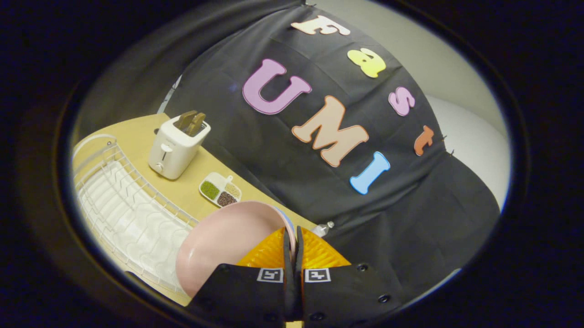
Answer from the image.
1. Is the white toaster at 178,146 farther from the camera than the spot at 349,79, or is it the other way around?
the spot at 349,79
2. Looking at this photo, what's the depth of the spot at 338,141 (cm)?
roughly 75.2 centimeters
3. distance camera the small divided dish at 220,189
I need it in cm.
roughly 53.2 centimeters
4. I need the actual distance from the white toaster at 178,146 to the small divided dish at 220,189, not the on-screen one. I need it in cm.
roughly 27.4 centimeters
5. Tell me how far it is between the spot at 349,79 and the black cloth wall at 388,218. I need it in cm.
roughly 109.6 centimeters
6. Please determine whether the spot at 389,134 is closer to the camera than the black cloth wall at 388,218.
yes
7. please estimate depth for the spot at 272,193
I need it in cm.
roughly 86.8 centimeters
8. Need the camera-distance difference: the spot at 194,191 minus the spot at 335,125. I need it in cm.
roughly -27.8 centimeters
